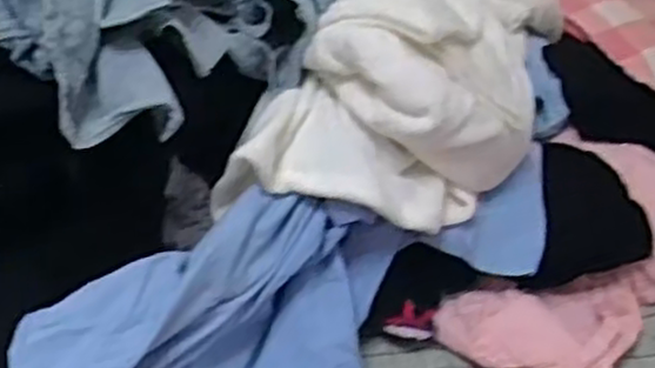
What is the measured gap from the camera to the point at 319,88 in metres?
0.881

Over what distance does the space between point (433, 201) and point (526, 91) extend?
238 millimetres

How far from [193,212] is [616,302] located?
497mm

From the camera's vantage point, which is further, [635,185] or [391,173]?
[635,185]

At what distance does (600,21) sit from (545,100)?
0.175 m

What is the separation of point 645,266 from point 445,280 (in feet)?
0.798

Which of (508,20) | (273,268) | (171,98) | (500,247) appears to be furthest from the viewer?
(508,20)

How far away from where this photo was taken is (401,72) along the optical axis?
81.6 cm

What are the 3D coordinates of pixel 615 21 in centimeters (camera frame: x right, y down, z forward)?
(39.6, -22.3, 114.8)

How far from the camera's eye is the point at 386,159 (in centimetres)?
86.6

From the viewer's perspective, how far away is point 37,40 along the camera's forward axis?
684mm

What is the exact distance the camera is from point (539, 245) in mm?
928

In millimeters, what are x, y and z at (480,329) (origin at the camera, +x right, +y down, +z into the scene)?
(164, 156, 912)

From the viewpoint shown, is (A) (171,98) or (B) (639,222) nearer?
(A) (171,98)

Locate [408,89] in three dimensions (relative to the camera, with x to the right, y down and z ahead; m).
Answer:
(0.079, -0.092, 0.818)

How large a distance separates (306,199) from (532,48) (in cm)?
47.1

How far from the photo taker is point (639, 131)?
3.694ft

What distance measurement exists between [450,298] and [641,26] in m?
0.506

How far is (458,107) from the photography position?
831mm

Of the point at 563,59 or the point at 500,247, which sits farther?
the point at 563,59

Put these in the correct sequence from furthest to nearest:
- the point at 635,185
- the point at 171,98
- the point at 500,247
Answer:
the point at 635,185, the point at 500,247, the point at 171,98

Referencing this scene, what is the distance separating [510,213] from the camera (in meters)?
0.951

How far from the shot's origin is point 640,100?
1118 millimetres
